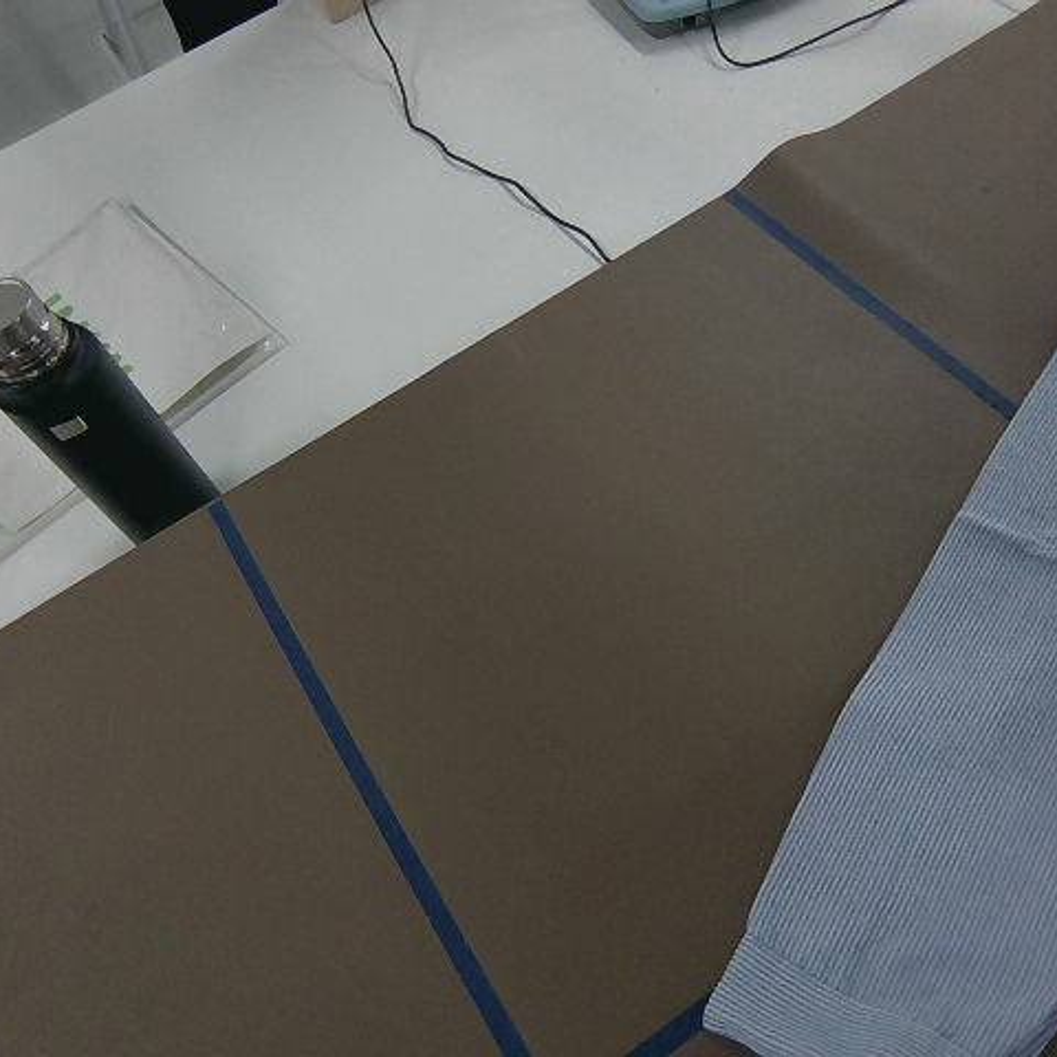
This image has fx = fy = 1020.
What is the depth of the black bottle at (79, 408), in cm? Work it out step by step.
Real size: about 6.7 cm
Edges: (40, 448), (120, 368)
Size in the image = sqrt((120 - 40)^2 + (448 - 368)^2) = 113 px
Depth = focal length * real size / size in the image = 1020 * 6.7 / 113 = 60.5 cm
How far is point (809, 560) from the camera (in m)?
0.543
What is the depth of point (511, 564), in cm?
57.5
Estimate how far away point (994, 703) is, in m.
0.486
